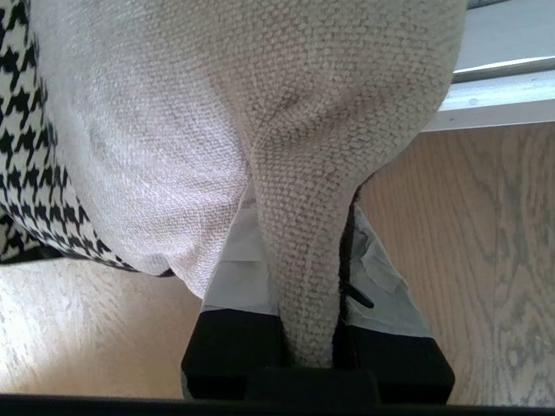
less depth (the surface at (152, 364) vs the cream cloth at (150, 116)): the cream cloth at (150, 116)
